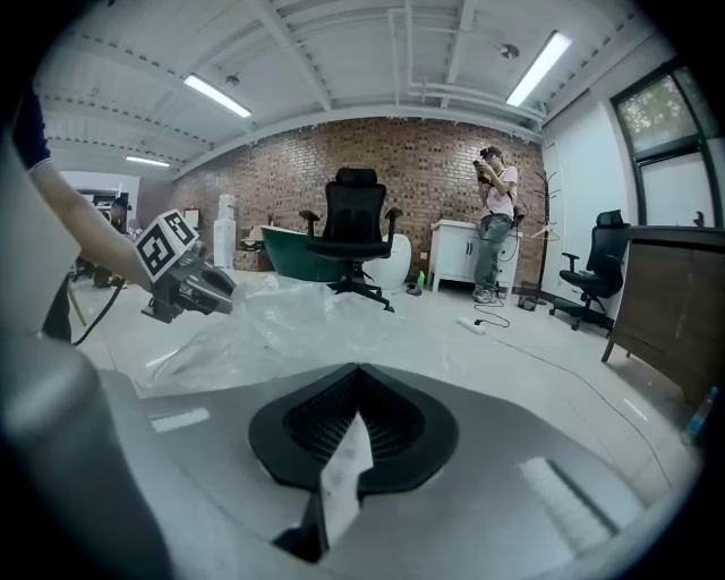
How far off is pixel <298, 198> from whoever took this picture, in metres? 2.43 metres
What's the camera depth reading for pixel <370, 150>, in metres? 2.08 metres
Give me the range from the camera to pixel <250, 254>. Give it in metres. 2.33 metres
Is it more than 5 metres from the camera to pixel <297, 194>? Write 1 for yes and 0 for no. 0
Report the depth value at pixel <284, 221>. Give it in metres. 2.55 metres
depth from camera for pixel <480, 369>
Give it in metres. 0.56 metres
